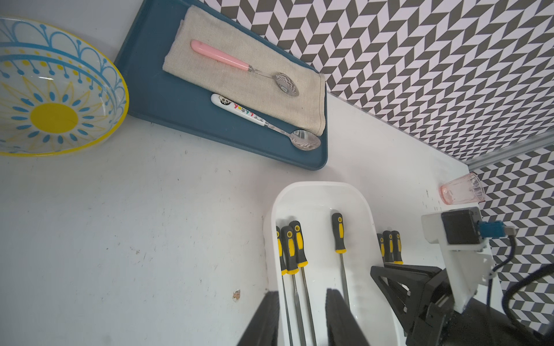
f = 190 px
how far from the patterned bowl at <60, 89> are the gripper tips right now
I need it in mm. Digits only.

324

Report the horizontal and vertical correction that brings the gripper in line with the dark blue tray at <156, 99>. I need it in mm. Digits only. Use signs: + is right and up.

(-185, 64)

